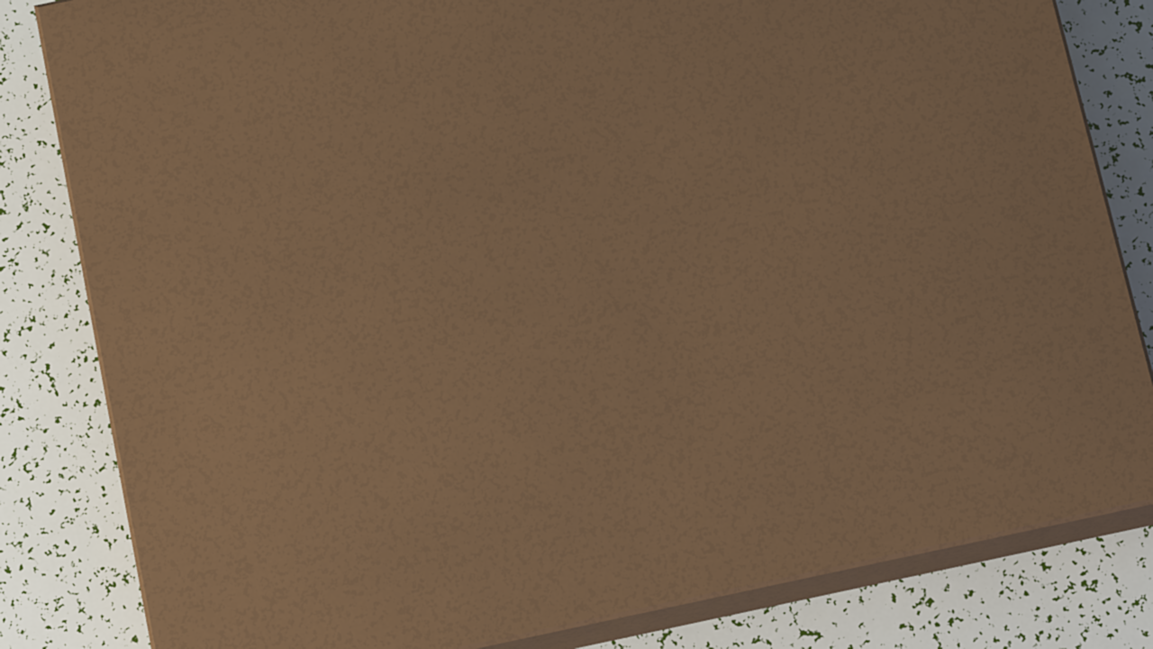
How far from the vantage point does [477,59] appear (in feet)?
1.812

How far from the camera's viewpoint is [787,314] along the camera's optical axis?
0.541 m

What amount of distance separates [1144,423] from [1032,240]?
0.121 feet

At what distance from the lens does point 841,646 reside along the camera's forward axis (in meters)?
0.557

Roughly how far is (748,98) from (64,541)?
145 mm

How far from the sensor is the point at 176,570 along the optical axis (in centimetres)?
53.2

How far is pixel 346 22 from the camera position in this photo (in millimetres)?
554

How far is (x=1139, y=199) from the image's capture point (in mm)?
575

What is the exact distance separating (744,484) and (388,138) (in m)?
0.086

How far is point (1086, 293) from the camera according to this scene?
1.777ft

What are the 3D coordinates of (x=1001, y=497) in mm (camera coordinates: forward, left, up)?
(534, -72, -29)

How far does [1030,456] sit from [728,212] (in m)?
0.066

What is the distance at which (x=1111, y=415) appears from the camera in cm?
53.7

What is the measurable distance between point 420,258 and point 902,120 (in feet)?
0.285

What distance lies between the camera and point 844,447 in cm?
53.6

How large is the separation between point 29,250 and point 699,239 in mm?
125

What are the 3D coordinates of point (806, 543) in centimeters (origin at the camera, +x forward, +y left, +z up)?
(53.2, -3.9, -3.7)

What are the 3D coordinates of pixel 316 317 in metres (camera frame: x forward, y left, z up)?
(0.542, 0.045, 0.001)
